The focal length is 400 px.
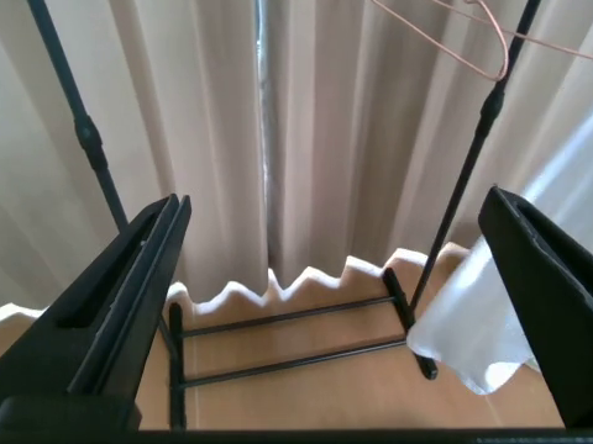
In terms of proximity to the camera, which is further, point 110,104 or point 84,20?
point 110,104

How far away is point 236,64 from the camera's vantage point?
32.62 inches

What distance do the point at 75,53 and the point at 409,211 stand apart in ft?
3.448

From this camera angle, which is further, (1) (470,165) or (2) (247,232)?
(2) (247,232)

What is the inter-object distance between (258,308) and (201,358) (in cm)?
24.6

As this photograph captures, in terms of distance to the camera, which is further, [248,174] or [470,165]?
[248,174]

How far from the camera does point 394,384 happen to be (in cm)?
121.7

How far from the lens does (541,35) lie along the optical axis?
927mm

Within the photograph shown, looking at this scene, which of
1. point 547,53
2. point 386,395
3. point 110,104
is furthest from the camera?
point 386,395

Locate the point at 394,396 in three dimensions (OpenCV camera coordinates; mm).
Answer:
(291, 519, 1190)

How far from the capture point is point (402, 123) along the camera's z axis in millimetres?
1052

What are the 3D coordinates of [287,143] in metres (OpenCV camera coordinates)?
(-0.022, -0.187, 0.963)

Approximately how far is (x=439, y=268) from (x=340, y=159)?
71.3 centimetres

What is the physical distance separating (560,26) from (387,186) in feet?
1.871

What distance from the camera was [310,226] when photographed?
129.2 centimetres

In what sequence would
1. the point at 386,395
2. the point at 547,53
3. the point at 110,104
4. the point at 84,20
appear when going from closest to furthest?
the point at 84,20
the point at 110,104
the point at 547,53
the point at 386,395

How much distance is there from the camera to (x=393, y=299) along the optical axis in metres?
1.407

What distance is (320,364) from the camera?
1257mm

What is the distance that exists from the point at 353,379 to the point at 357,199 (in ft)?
1.816

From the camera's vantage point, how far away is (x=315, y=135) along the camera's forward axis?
3.402 feet

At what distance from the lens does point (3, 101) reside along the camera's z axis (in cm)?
80.3

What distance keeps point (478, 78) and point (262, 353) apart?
1004mm

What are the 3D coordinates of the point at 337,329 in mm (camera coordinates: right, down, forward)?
(137, 359, 1341)
